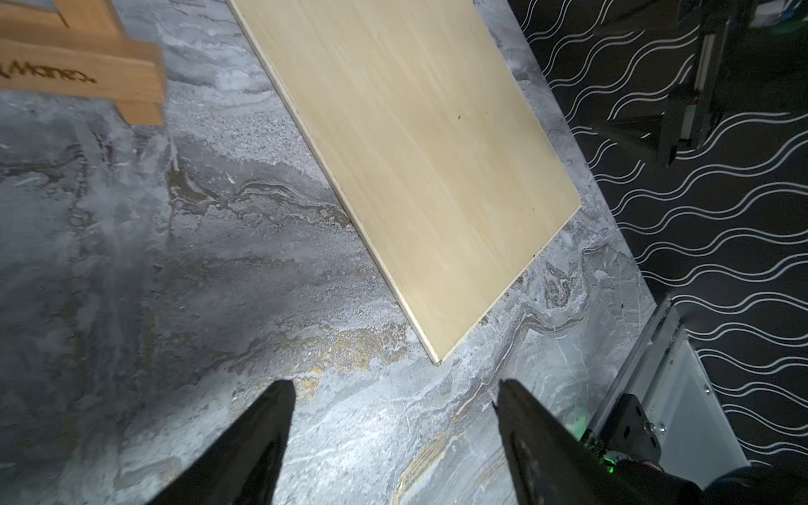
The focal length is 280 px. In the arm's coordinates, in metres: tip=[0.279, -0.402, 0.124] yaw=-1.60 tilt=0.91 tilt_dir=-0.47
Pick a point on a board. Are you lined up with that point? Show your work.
Board: pixel (397, 86)
Where the gripper would land if it went straight down: (319, 371)
Error right in the picture ~ 0.053 m
Error up in the picture ~ 0.240 m
Picture right, in the arm's axes = (cos(yaw), sin(yaw)) = (cos(-1.60), sin(-1.60)) = (-0.029, -1.000)
Picture up, in the arm's axes = (-sin(yaw), cos(yaw)) = (1.000, -0.029)
Move = error right * picture right + error up * picture up = 0.053 * (-0.029, -1.000) + 0.240 * (1.000, -0.029) = (0.238, -0.060) m
Goal = tip + move = (0.279, -0.402) + (0.238, -0.060) = (0.517, -0.462) m
Distance to move = sqrt(0.238**2 + (-0.060)**2) = 0.245 m
Lined up (within 0.02 m)? 0.245 >= 0.02, so no
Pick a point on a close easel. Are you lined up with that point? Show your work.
Close easel: pixel (68, 51)
Where the gripper would land if it went straight down: (319, 371)
Error right in the picture ~ -0.132 m
Error up in the picture ~ 0.128 m
Picture right, in the arm's axes = (cos(yaw), sin(yaw)) = (cos(-1.60), sin(-1.60)) = (-0.029, -1.000)
Picture up, in the arm's axes = (-sin(yaw), cos(yaw)) = (1.000, -0.029)
Move = error right * picture right + error up * picture up = -0.132 * (-0.029, -1.000) + 0.128 * (1.000, -0.029) = (0.132, 0.128) m
Goal = tip + move = (0.279, -0.402) + (0.132, 0.128) = (0.411, -0.274) m
Distance to move = sqrt(0.132**2 + 0.128**2) = 0.184 m
Lined up (within 0.02 m)? 0.184 >= 0.02, so no
